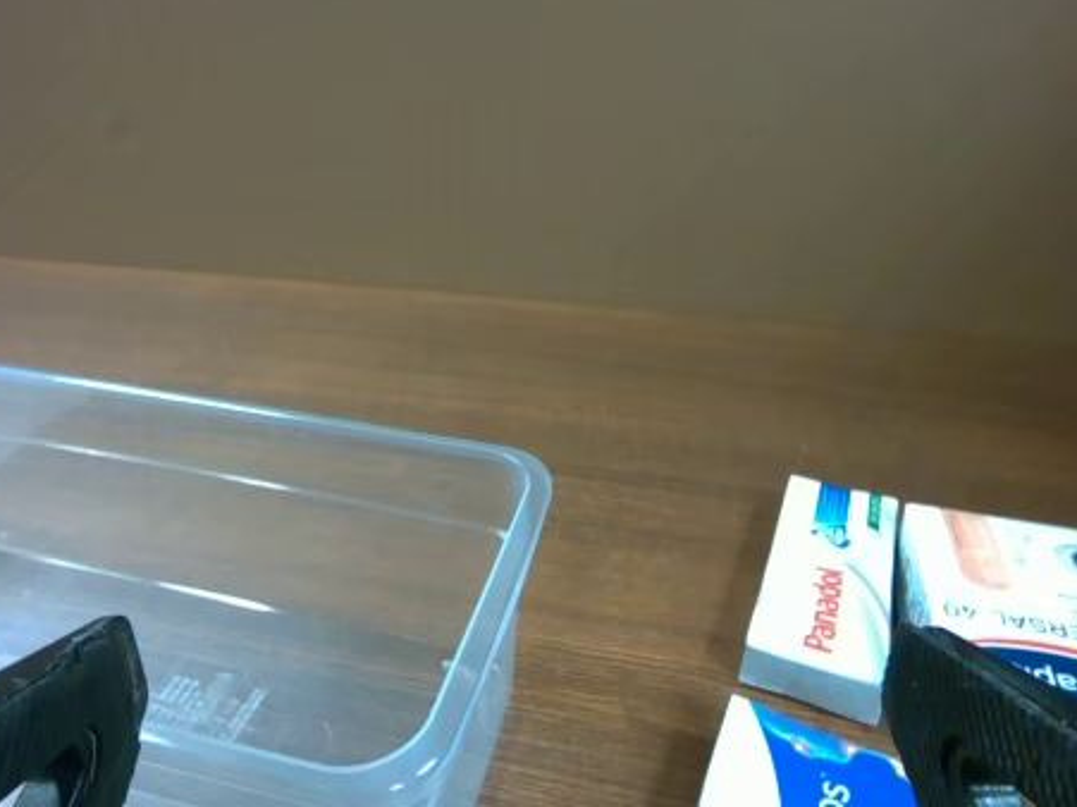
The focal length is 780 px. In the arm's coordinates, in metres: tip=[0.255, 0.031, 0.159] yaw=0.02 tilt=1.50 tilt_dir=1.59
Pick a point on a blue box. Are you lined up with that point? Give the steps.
Blue box: pixel (805, 767)
Where the gripper would land, going straight down: below the picture
Offset right in the picture ≈ 0.088 m
Offset up in the picture ≈ 0.085 m
Picture right, in the arm's axes = (cos(yaw), sin(yaw)) = (cos(0.02), sin(0.02)) = (1.000, 0.020)
Picture up, in the arm's axes = (-sin(yaw), cos(yaw)) = (-0.020, 1.000)
Move = offset right · picture right + offset up · picture up = 0.088 · (1.000, 0.020) + 0.085 · (-0.020, 1.000) = (0.086, 0.087) m
Goal = tip + move = (0.255, 0.031) + (0.086, 0.087) = (0.341, 0.118) m
Length of the move = √(0.086² + 0.087²) = 0.122 m
Lined up (within 0.02 m)? 0.122 ≥ 0.02, so no
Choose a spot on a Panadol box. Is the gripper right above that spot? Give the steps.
Panadol box: pixel (822, 593)
Where the gripper would land, going straight down: below the picture
Offset right in the picture ≈ 0.118 m
Offset up in the picture ≈ 0.165 m
Picture right, in the arm's axes = (cos(yaw), sin(yaw)) = (cos(0.02), sin(0.02)) = (1.000, 0.020)
Picture up, in the arm's axes = (-sin(yaw), cos(yaw)) = (-0.020, 1.000)
Move = offset right · picture right + offset up · picture up = 0.118 · (1.000, 0.020) + 0.165 · (-0.020, 1.000) = (0.115, 0.167) m
Goal = tip + move = (0.255, 0.031) + (0.115, 0.167) = (0.370, 0.198) m
Length of the move = √(0.115² + 0.167²) = 0.203 m
Lined up (within 0.02 m)? 0.203 ≥ 0.02, so no
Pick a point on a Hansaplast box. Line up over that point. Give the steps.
Hansaplast box: pixel (1032, 617)
Where the gripper would land, going straight down: below the picture
Offset right in the picture ≈ 0.187 m
Offset up in the picture ≈ 0.142 m
Picture right, in the arm's axes = (cos(yaw), sin(yaw)) = (cos(0.02), sin(0.02)) = (1.000, 0.020)
Picture up, in the arm's axes = (-sin(yaw), cos(yaw)) = (-0.020, 1.000)
Move = offset right · picture right + offset up · picture up = 0.187 · (1.000, 0.020) + 0.142 · (-0.020, 1.000) = (0.184, 0.146) m
Goal = tip + move = (0.255, 0.031) + (0.184, 0.146) = (0.439, 0.177) m
Length of the move = √(0.184² + 0.146²) = 0.235 m
Already lined up (within 0.02 m)? 0.235 ≥ 0.02, so no
